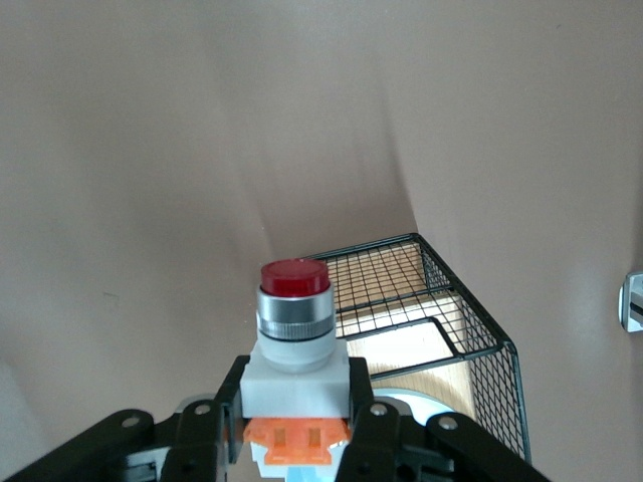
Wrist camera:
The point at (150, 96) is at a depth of 42.4 cm.
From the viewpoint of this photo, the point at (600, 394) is 53.7 cm away.
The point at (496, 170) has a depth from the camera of 44.7 cm.
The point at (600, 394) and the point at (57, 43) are 79.9 cm apart.
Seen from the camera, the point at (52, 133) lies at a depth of 43.5 cm.
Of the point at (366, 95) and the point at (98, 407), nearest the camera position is the point at (366, 95).
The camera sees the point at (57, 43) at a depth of 40.9 cm.
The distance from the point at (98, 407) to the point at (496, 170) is 60.9 cm.
